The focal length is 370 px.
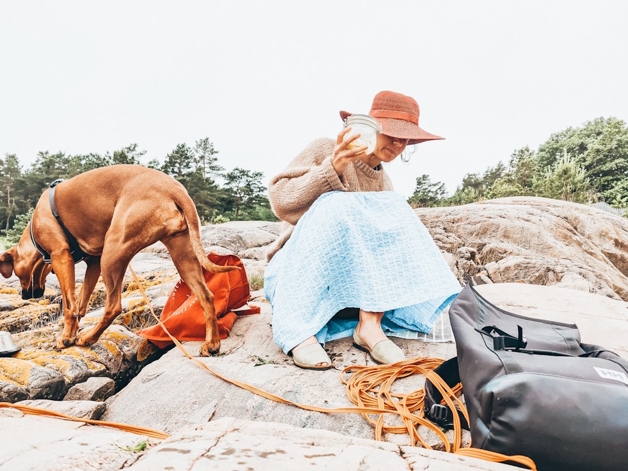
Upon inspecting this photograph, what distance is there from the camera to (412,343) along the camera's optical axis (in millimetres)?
2314

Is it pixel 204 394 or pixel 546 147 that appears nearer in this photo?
pixel 204 394

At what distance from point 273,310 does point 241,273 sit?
757mm

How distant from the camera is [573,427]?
831mm

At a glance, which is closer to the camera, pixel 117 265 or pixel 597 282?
pixel 117 265

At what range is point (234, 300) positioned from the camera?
2.94 metres

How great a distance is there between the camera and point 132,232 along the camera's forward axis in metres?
2.33

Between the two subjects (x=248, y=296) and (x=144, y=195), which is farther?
(x=248, y=296)

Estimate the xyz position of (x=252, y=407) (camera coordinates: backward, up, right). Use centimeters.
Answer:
(-162, -76, -27)

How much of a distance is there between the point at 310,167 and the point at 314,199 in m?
0.25

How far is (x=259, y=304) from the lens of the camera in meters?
3.80

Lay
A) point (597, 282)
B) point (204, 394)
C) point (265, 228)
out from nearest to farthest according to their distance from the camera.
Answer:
1. point (204, 394)
2. point (597, 282)
3. point (265, 228)

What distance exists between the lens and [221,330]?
9.01 ft

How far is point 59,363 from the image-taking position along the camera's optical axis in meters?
2.19

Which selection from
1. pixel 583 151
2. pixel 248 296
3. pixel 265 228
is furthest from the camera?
pixel 583 151

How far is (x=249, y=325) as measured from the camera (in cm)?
293

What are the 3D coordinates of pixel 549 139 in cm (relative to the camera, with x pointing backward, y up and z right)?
(-3516, 924, 2261)

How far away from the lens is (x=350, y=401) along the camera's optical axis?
62.1 inches

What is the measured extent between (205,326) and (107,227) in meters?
1.00

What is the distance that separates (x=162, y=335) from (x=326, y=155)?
1.79 metres

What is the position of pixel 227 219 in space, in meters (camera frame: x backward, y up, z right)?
(-18.88, 0.82, -4.48)

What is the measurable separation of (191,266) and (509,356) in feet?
6.51

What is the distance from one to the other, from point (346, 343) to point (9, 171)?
34219 mm
